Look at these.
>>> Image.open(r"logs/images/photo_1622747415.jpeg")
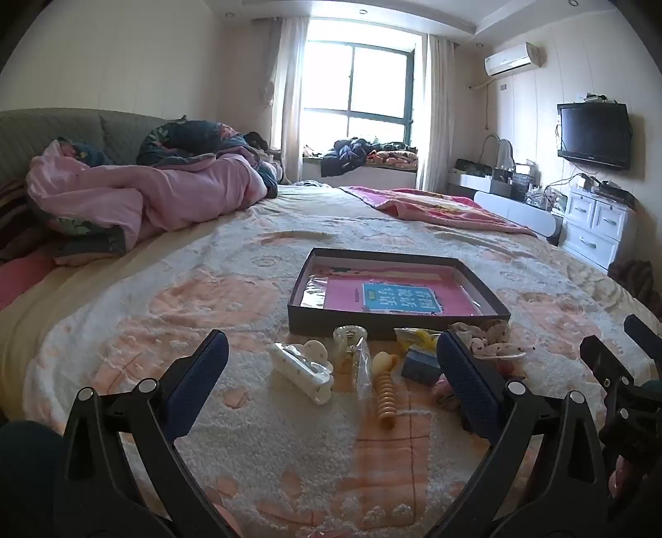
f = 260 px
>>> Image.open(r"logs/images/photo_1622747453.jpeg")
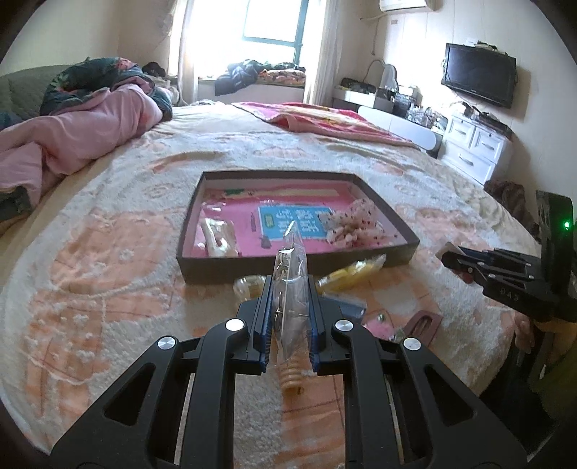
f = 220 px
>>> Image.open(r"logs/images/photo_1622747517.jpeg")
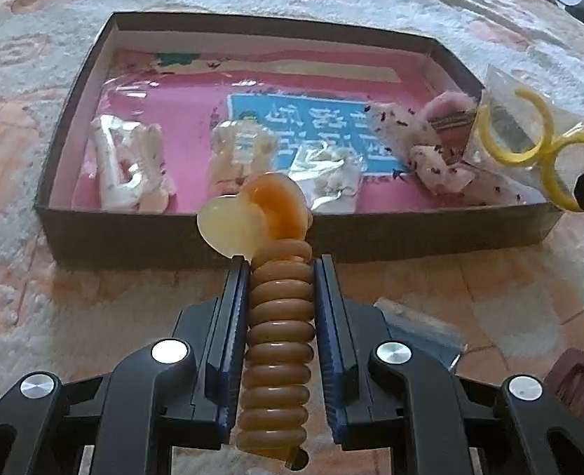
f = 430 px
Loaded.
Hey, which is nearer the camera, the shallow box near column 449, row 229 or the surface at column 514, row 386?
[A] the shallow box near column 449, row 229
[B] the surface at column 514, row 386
[B]
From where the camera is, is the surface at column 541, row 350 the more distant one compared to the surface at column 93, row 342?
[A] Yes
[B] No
[A]
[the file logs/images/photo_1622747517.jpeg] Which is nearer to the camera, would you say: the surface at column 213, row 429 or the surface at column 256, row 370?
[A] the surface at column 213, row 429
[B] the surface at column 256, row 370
[A]
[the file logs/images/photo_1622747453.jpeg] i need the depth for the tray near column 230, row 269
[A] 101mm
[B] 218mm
[B]
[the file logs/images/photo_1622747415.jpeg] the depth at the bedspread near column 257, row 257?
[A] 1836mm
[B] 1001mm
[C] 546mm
[C]
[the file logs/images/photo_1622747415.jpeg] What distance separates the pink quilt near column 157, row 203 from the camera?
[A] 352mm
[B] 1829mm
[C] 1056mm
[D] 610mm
[D]
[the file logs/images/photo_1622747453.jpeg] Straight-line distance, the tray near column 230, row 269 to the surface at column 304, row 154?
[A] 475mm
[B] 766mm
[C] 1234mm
[A]
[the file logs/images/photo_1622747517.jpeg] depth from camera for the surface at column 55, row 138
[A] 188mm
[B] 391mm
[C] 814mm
[A]
